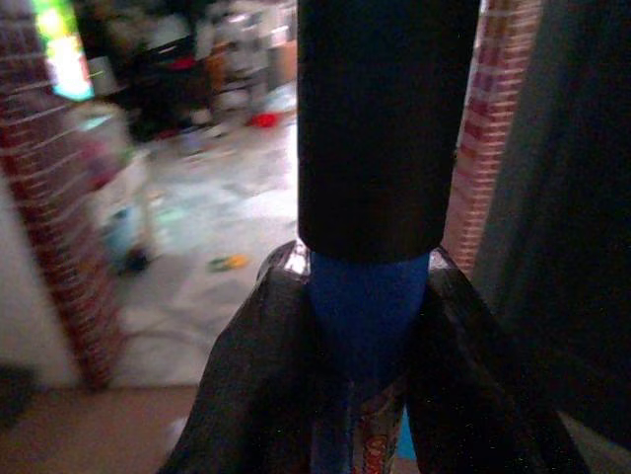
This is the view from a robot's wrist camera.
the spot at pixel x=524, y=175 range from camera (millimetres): 842
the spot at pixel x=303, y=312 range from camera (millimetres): 65
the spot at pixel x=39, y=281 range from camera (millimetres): 834
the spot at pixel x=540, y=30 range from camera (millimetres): 701
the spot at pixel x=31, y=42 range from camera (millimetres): 726
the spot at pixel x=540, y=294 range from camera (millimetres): 906
